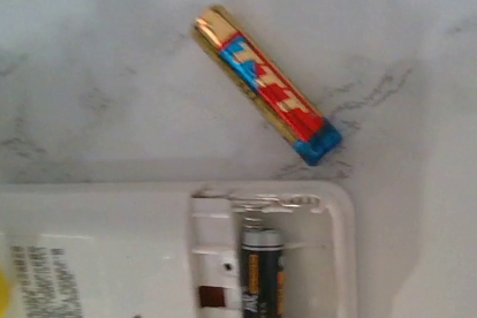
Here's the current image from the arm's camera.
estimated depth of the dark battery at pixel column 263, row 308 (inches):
4.2
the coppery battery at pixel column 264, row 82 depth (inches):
3.9
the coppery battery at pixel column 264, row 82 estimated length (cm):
4.2
